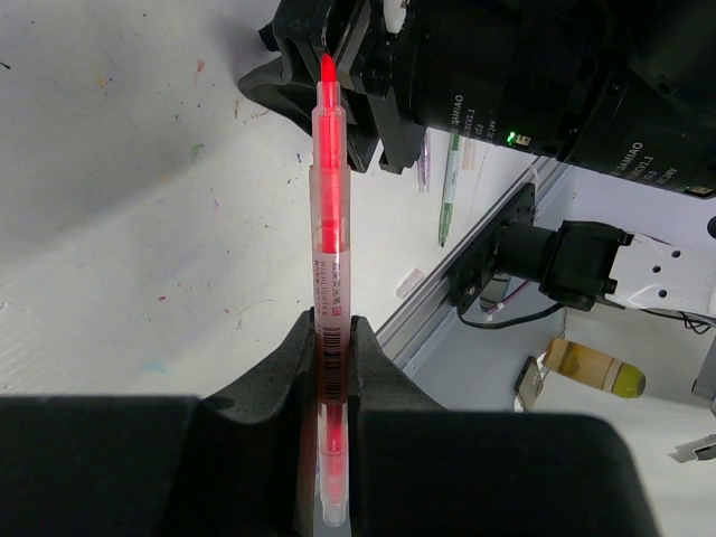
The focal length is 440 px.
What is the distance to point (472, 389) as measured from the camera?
62.7 cm

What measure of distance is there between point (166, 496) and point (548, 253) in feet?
1.627

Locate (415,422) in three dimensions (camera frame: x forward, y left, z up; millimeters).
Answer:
(34, -5, -12)

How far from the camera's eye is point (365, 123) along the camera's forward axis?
19.1 centimetres

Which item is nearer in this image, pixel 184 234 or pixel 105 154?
pixel 105 154

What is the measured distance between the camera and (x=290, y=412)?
7.8 centimetres

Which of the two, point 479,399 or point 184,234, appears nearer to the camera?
point 184,234

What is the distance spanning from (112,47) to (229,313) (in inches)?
5.85

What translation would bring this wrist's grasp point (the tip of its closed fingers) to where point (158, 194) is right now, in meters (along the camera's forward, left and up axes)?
(0.063, 0.091, 0.055)

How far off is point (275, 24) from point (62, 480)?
12.8cm

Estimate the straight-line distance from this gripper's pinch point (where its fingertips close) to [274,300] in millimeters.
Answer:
150

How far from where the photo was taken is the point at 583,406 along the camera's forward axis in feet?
3.327

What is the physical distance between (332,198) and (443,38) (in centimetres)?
7.0

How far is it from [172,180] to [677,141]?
20.6cm

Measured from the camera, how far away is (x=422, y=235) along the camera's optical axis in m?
0.407

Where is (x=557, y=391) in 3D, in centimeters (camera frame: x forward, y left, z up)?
(101.4, -46.9, -27.9)

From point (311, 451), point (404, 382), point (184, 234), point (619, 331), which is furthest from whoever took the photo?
point (619, 331)

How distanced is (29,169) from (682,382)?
1125 millimetres

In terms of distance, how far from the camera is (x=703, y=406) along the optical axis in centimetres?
89.8

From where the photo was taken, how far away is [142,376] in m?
0.233

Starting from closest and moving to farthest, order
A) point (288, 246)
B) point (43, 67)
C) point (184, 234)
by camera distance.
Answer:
point (43, 67) < point (184, 234) < point (288, 246)

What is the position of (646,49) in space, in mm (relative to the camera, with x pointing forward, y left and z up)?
(110, -73, 56)

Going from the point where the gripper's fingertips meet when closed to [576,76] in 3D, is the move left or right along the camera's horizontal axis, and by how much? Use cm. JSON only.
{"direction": "right", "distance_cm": 7.1}

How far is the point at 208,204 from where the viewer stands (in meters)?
0.235

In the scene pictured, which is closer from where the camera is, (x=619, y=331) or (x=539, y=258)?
(x=539, y=258)

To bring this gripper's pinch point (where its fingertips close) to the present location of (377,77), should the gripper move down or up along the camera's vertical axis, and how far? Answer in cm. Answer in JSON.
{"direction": "up", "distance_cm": 7.4}

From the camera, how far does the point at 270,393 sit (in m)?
0.083
